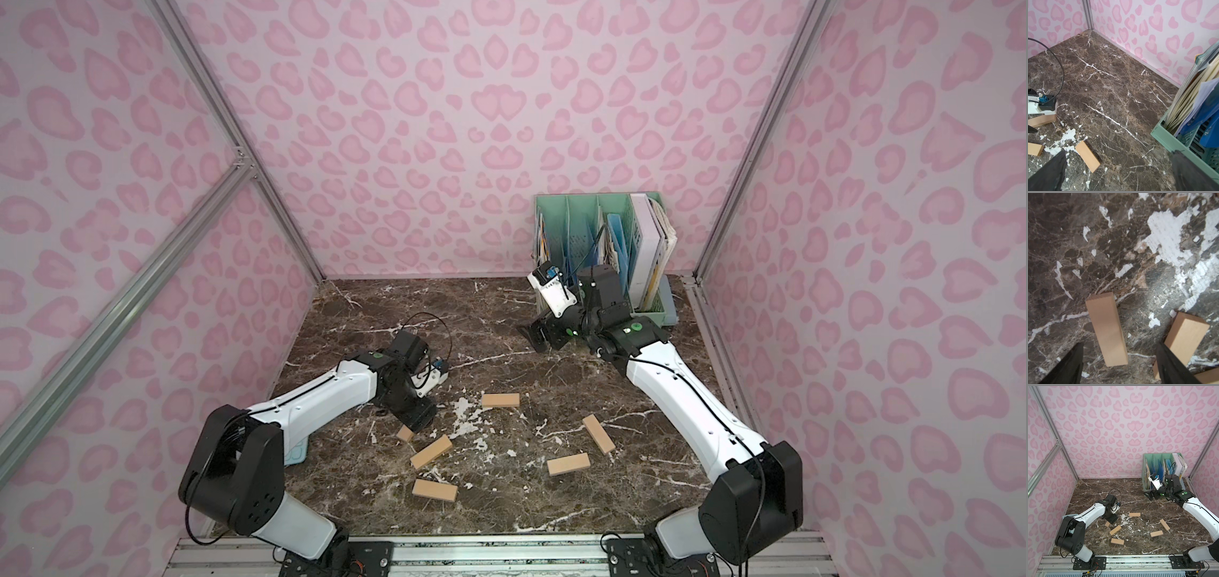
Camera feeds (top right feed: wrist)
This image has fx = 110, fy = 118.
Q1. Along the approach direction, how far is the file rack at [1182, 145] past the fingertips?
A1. 12.3 cm

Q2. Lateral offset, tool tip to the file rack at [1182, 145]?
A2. 15.4 cm right

